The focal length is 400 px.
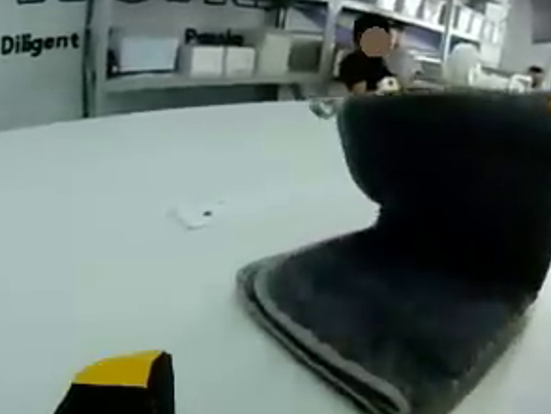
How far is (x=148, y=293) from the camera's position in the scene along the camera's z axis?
0.300 meters

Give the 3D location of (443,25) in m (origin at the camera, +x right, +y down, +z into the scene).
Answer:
(1.541, -1.777, 3.303)

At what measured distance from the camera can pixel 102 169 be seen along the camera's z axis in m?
0.552

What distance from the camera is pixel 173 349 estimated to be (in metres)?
0.246

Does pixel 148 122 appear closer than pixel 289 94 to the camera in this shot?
Yes

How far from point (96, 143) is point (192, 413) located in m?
0.593

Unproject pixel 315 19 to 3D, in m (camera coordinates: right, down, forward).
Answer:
(0.267, -1.548, 3.045)

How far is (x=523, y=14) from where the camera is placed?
4.665 m

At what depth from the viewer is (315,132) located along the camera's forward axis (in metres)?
0.818

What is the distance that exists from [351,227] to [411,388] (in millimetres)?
240

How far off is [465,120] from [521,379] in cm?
18.7

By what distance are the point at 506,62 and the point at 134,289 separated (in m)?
6.359

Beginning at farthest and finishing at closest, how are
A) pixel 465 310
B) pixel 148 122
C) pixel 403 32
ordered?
pixel 403 32
pixel 148 122
pixel 465 310

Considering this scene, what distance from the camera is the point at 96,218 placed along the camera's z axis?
41.1 cm

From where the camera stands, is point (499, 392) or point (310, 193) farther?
point (310, 193)

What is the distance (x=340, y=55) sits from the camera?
2768mm

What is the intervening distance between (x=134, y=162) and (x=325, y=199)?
0.304m

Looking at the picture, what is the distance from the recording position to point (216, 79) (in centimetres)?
230.1

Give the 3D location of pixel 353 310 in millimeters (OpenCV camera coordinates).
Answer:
(51, 71, 262)

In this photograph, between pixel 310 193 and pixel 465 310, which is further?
pixel 310 193

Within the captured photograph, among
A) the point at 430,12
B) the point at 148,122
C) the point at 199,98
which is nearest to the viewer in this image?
the point at 148,122

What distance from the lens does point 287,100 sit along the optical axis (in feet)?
10.037

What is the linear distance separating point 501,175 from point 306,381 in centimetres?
19.4
